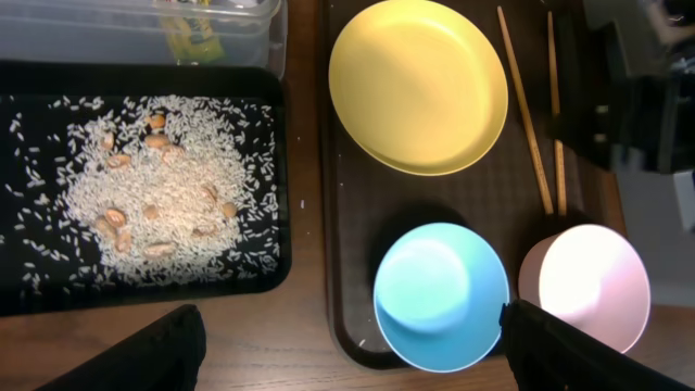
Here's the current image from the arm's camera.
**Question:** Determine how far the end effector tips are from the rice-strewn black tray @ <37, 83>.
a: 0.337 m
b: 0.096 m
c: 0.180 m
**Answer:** a

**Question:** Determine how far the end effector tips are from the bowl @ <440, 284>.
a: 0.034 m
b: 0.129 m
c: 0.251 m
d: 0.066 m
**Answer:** c

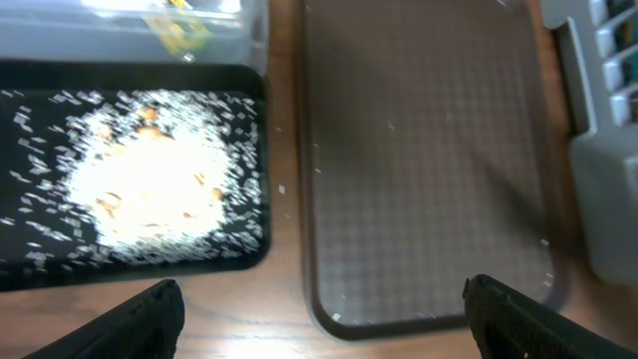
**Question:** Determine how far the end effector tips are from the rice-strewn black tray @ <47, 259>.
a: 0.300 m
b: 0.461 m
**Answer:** a

